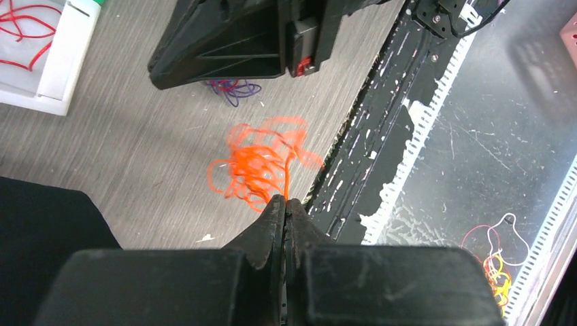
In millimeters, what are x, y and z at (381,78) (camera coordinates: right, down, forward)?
(137, -128, 433)

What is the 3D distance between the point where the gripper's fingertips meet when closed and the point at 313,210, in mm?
286

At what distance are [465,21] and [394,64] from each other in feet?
0.46

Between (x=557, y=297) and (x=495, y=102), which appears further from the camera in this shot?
(x=557, y=297)

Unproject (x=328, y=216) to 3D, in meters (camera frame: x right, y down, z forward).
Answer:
(0.060, 0.077, 0.436)

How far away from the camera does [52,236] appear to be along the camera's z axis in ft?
0.72

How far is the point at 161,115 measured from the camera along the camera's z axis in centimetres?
35.3

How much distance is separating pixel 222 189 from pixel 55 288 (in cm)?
36.1

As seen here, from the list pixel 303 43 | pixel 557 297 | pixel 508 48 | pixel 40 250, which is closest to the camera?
pixel 303 43

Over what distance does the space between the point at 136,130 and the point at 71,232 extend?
14.8cm

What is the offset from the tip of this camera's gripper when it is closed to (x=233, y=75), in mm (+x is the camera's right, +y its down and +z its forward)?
(-33, -75, 38)

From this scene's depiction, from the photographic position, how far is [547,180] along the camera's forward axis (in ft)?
1.82

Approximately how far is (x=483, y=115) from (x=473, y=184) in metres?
0.12

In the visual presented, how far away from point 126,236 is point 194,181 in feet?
0.34

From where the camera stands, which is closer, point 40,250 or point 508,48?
point 40,250

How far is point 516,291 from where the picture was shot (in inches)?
22.56

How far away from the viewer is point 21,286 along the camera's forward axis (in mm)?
170

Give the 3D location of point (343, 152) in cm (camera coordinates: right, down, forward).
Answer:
(8.1, -1.8, 43.0)

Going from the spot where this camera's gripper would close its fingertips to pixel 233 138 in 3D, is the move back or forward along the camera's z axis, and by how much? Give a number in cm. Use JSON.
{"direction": "forward", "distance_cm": 23.3}

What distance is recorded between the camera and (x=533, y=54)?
505 mm

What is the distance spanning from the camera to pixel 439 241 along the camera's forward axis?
499 millimetres

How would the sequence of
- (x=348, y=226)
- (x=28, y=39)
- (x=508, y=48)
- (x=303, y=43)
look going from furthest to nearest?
(x=508, y=48) > (x=348, y=226) > (x=28, y=39) > (x=303, y=43)

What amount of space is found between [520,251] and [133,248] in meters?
0.67

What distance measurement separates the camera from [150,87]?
0.35 m

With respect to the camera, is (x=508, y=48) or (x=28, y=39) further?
(x=508, y=48)

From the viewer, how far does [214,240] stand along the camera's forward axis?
1.292ft

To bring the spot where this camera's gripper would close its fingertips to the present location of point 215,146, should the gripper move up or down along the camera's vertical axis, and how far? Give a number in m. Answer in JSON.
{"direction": "up", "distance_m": 0.042}
